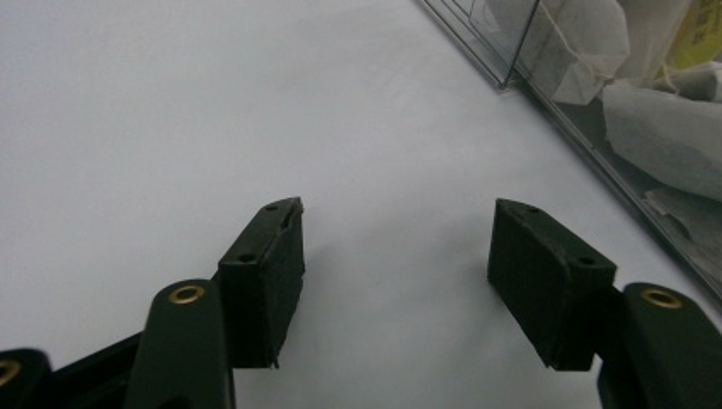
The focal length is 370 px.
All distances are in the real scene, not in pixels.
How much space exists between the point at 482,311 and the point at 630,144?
66 mm

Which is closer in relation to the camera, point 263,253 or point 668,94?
point 263,253

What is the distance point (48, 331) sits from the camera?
10.4cm

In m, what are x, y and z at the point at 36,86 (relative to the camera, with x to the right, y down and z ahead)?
(-0.139, -0.051, 0.157)

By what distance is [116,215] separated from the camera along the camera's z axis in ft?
0.40

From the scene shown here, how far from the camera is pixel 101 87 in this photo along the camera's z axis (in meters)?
0.15

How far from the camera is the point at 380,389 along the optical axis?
9.5 cm

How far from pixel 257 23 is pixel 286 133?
0.07 metres

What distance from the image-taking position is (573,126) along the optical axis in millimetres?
130

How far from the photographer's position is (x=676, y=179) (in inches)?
3.96

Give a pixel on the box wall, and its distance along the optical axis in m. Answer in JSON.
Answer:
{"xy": [601, 161], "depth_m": 0.124}

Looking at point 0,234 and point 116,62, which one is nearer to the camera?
point 0,234

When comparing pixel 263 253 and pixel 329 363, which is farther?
pixel 329 363

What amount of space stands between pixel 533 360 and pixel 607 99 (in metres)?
0.08

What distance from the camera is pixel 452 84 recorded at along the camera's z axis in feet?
0.50

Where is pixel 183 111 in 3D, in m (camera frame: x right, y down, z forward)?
(-0.071, -0.037, 0.147)

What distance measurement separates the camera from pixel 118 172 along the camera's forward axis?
132 mm

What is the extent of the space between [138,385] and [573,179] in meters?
0.13
